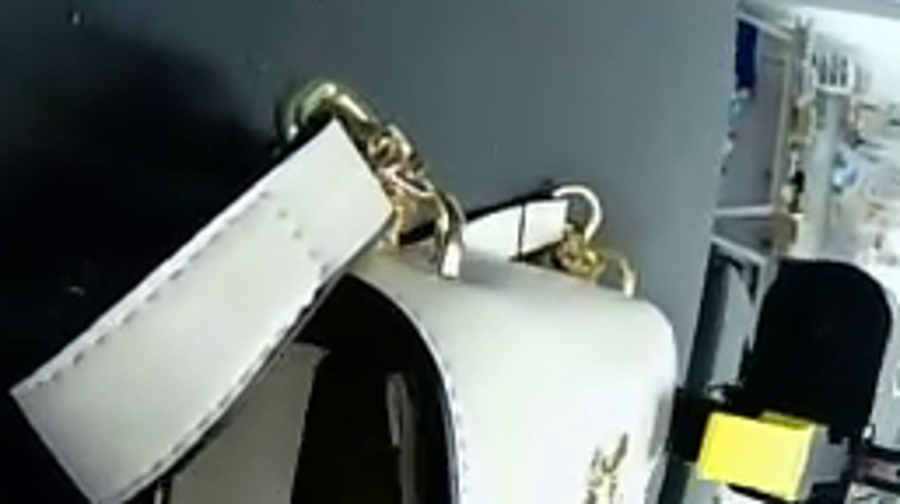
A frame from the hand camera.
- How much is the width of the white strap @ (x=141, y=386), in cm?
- 1.6 cm
